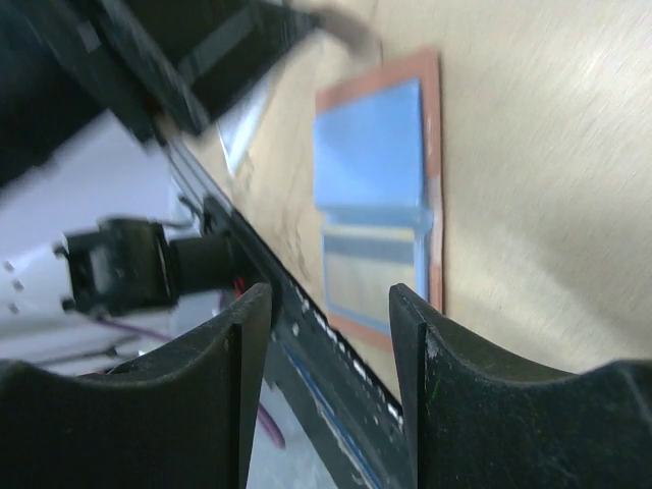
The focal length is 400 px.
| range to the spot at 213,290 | 0.41 m |
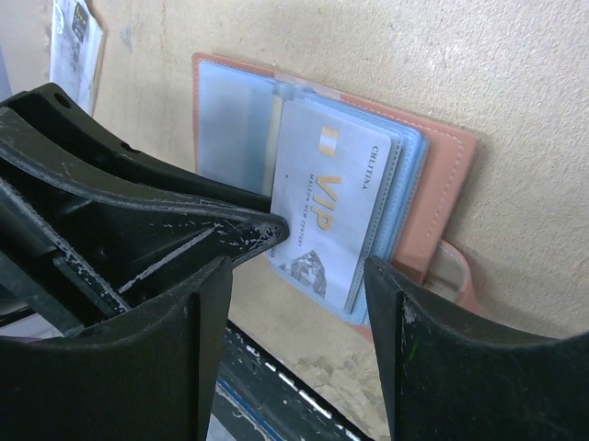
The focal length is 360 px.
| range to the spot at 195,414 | 0.10 m |
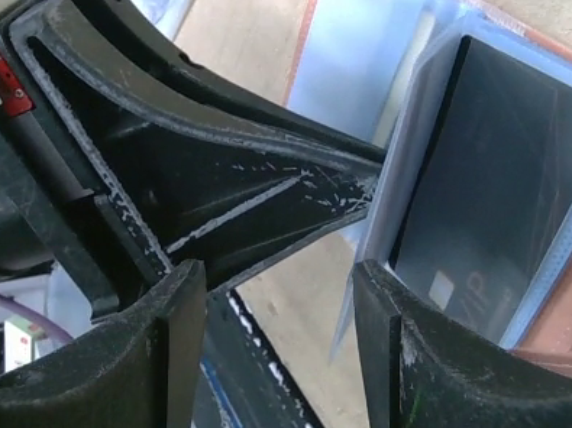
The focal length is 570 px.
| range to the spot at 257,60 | 0.29 m |
